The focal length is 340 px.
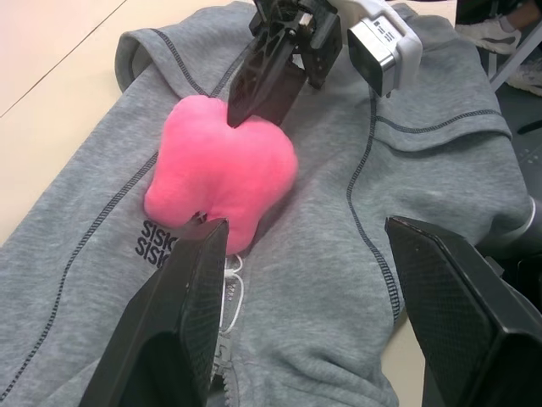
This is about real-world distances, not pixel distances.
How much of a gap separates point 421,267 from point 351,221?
14.0cm

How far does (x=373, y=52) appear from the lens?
0.606ft

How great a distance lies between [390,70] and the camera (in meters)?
0.19

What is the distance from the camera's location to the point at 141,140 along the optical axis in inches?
9.46

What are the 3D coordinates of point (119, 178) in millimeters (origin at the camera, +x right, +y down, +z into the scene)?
(-101, -18, 223)

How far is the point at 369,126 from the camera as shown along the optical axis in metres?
0.26

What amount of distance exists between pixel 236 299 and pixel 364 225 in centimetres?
9.5

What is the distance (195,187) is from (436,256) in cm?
14.0

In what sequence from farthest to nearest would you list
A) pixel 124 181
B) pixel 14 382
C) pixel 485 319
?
pixel 124 181, pixel 14 382, pixel 485 319

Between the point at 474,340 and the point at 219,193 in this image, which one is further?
the point at 219,193

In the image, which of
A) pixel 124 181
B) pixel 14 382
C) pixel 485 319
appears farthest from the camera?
pixel 124 181

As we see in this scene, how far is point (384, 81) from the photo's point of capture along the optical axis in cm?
19.2

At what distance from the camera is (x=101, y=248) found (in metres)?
0.20

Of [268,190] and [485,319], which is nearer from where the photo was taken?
[485,319]

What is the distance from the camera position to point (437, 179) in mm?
250

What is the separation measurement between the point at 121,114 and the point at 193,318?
0.22 m

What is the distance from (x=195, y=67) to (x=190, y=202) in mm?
133

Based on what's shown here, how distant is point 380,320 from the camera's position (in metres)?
0.18

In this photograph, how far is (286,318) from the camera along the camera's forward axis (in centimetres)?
19.1

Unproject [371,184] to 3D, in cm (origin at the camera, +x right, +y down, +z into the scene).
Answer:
(7.2, -1.5, 23.9)

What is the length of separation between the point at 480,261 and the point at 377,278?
0.410 ft

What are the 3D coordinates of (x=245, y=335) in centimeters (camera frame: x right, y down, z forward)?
(-1.5, 7.5, 19.1)

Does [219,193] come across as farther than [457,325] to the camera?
Yes
